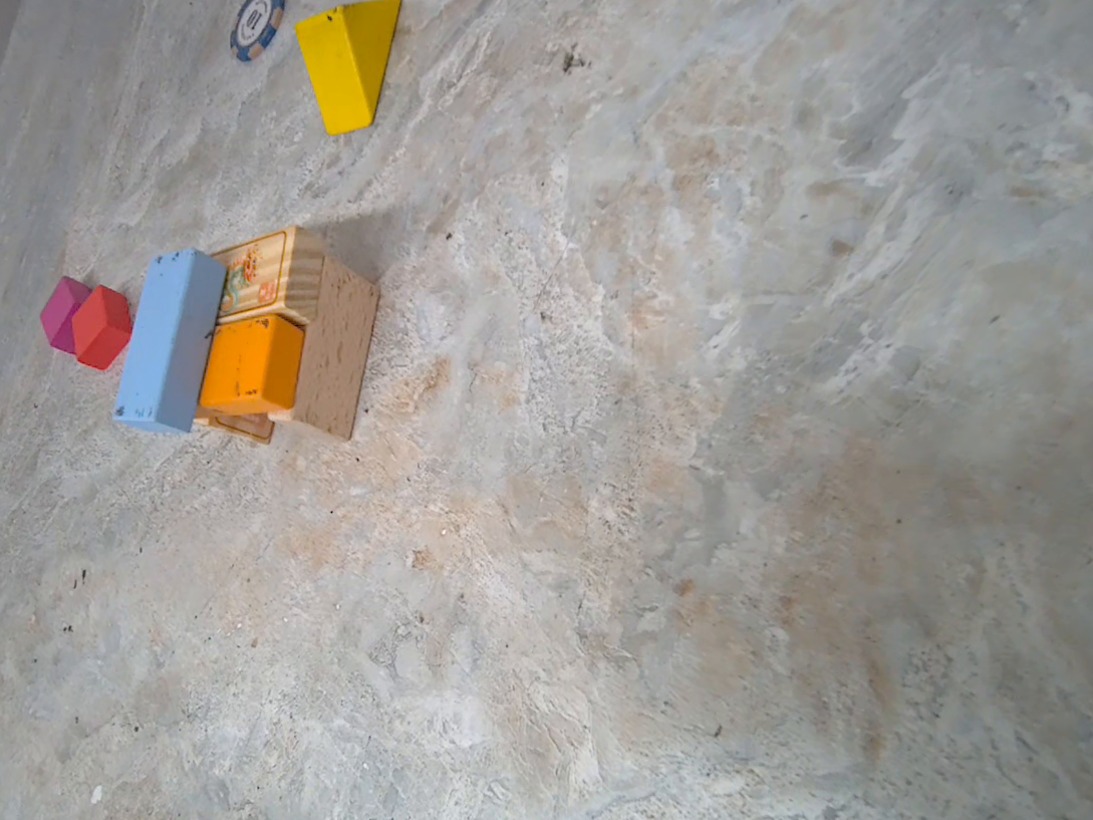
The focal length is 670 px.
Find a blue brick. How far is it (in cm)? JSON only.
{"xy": [182, 289], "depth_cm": 23.9}
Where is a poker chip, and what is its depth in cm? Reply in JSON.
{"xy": [256, 26], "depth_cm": 36.2}
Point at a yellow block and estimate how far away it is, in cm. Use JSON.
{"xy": [349, 34], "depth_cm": 27.9}
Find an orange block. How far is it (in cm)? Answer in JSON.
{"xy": [101, 322], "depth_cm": 36.3}
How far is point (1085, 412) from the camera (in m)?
0.15
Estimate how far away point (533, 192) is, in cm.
24.0
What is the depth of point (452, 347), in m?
0.25
